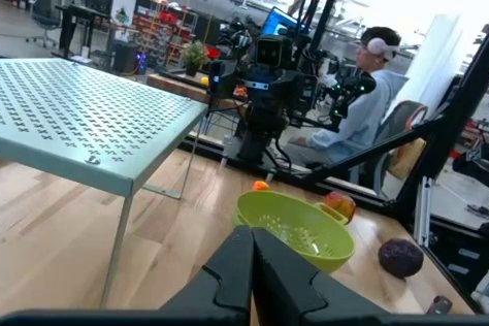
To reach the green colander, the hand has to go right.
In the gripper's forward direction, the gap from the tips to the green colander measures 31.8cm.
